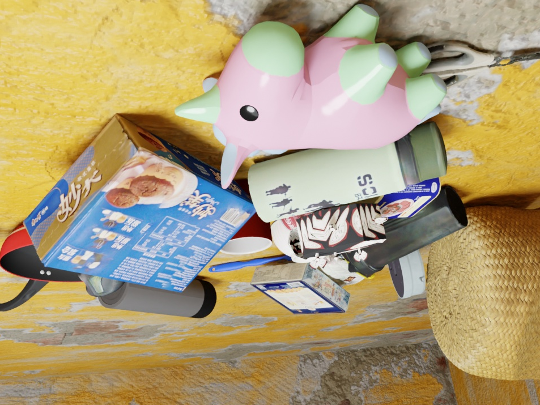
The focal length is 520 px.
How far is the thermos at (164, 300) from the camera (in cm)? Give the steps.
Edges: (98, 298), (216, 298)
Real size parallel to the image plane ≈ 23.4 cm
Size in the image = 216 - 98 = 118 px
Distance = focal length * real size / size in the image = 520 * 23.4 / 118 = 103.1 cm
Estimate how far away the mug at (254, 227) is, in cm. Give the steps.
Edges: (246, 179), (230, 254)
Real size parallel to the image plane ≈ 10.7 cm
Size in the image = sqrt((246 - 230)^2 + (254 - 179)^2) = 77 px
Distance = focal length * real size / size in the image = 520 * 10.7 / 77 = 72.3 cm
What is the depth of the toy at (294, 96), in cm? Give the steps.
Edges: (175, 114), (427, 48)
Real size parallel to the image plane ≈ 23.0 cm
Size in the image = sqrt((427 - 175)^2 + (114 - 48)^2) = 260 px
Distance = focal length * real size / size in the image = 520 * 23.0 / 260 = 46.0 cm
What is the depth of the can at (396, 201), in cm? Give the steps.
Edges: (363, 202), (437, 177)
Real size parallel to the image plane ≈ 11.0 cm
Size in the image = sqrt((437 - 363)^2 + (202 - 177)^2) = 78 px
Distance = focal length * real size / size in the image = 520 * 11.0 / 78 = 73.3 cm
